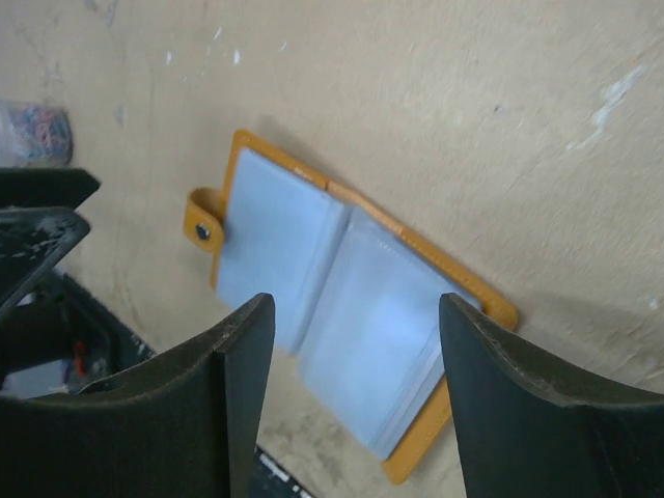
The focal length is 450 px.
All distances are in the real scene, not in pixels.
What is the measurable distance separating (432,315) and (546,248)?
0.048 metres

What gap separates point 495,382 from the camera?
85mm

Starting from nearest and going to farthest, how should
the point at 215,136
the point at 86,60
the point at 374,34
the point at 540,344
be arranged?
the point at 540,344
the point at 374,34
the point at 215,136
the point at 86,60

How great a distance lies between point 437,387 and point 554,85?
4.59 inches

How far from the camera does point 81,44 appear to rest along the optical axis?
37.6 cm

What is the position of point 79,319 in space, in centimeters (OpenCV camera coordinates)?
(-24.6, 6.9, 45.3)

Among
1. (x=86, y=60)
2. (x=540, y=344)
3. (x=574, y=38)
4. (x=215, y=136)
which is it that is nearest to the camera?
(x=574, y=38)

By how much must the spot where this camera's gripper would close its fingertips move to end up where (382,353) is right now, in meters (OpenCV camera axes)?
(0.013, 0.027, 0.042)

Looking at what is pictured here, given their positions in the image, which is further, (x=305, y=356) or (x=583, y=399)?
(x=305, y=356)

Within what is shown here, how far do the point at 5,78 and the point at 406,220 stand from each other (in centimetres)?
54.9

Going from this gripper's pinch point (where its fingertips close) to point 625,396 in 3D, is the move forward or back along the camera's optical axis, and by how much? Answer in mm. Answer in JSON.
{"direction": "back", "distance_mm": 88}

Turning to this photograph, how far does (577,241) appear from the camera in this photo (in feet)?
0.461

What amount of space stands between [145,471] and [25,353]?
1.474 ft

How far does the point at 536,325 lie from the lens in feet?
0.505

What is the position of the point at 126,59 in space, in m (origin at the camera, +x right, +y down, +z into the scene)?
(-0.145, -0.134, 0.328)

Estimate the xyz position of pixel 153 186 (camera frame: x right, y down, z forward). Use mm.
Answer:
(-127, -45, 331)

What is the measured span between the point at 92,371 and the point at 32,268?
30.6 centimetres

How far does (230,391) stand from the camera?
98 millimetres

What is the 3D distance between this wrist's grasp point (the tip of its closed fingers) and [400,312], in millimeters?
38

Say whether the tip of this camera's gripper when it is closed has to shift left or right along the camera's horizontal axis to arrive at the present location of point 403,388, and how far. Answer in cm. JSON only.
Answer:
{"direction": "right", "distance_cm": 2.1}

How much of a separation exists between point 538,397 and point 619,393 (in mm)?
13

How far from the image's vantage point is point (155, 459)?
0.210 feet

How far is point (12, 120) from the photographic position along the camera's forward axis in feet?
1.313

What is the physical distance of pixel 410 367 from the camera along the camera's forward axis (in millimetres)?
181

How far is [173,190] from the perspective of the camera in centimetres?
31.2

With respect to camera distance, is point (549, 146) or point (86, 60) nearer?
point (549, 146)
